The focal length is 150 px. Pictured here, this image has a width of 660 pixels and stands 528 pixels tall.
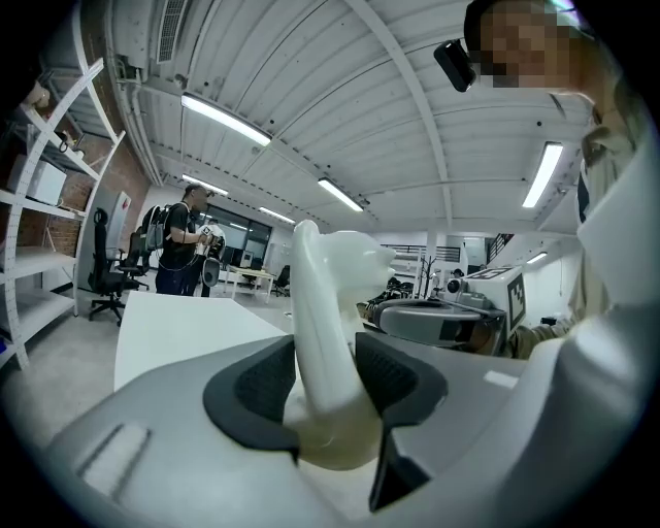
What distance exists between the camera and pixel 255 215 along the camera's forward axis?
530.6cm

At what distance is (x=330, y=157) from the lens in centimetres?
228.2

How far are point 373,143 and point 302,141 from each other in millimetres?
1068

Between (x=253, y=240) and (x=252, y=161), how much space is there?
3.217m

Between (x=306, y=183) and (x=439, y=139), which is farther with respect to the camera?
(x=306, y=183)

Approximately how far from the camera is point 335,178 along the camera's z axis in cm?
289.0

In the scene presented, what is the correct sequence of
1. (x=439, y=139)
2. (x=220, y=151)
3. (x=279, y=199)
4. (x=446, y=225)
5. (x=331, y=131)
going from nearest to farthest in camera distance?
(x=439, y=139)
(x=331, y=131)
(x=220, y=151)
(x=446, y=225)
(x=279, y=199)

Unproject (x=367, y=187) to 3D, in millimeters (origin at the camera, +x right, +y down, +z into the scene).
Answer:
(786, -1539, 2939)

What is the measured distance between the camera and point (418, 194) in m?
2.684

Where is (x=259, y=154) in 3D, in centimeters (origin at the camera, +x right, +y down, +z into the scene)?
(-128.6, -200.7, 239.4)

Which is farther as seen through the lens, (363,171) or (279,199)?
(279,199)

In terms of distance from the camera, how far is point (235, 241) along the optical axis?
5.167m

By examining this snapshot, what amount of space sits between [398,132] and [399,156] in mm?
438

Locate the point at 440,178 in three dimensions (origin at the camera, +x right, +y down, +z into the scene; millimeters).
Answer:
(1753, -1314, 1958)

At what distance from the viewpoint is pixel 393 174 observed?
2.348m

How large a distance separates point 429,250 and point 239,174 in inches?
201.34

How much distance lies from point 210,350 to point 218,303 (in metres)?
0.508

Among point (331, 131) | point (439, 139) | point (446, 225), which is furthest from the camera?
point (446, 225)

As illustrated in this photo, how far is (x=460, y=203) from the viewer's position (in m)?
2.448

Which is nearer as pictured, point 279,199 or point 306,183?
point 306,183

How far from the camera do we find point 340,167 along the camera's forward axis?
250.3cm

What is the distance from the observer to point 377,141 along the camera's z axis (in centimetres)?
174.5

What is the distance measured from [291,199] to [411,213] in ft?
11.000
